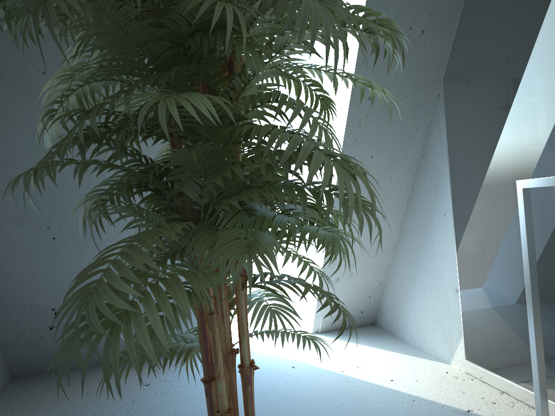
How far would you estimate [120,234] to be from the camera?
2327 mm

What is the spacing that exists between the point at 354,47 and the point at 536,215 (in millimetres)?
1001

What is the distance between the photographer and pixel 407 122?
7.64 ft

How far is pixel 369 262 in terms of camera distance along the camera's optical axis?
2857 millimetres

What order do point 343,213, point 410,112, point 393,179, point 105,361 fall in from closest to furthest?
point 105,361 → point 343,213 → point 410,112 → point 393,179

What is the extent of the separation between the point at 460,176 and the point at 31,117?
1824 millimetres

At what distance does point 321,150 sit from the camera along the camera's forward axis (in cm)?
88

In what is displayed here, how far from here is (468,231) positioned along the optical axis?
6.98ft

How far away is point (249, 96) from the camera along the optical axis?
3.27ft

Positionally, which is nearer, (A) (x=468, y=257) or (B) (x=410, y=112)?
(A) (x=468, y=257)

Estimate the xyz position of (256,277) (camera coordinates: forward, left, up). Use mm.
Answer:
(1123, 49, -163)

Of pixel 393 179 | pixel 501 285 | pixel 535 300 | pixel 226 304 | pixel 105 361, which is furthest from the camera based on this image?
pixel 393 179

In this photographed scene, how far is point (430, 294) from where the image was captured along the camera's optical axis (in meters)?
2.48

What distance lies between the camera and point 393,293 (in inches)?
114

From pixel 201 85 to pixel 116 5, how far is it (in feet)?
0.92

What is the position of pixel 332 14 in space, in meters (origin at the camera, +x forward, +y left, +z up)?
(0.71, -0.08, 0.29)

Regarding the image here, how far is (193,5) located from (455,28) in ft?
5.53

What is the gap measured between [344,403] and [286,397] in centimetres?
27

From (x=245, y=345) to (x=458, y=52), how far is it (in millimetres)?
1637

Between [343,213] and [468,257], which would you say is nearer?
[343,213]

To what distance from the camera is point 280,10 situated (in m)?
0.74

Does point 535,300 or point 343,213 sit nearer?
point 343,213

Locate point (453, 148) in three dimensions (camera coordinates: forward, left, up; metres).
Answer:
(2.19, -0.80, 0.27)
